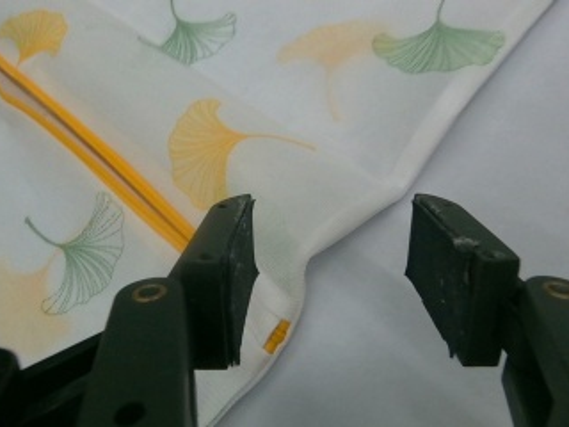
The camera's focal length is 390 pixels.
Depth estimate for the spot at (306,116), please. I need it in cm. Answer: 17.4 cm.
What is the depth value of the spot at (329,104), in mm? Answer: 174 mm.
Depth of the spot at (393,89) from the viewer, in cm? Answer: 16.8 cm.
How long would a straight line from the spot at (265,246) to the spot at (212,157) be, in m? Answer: 0.052 m.
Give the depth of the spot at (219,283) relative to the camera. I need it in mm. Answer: 73 mm.
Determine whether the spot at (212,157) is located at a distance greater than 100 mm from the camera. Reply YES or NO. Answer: YES.
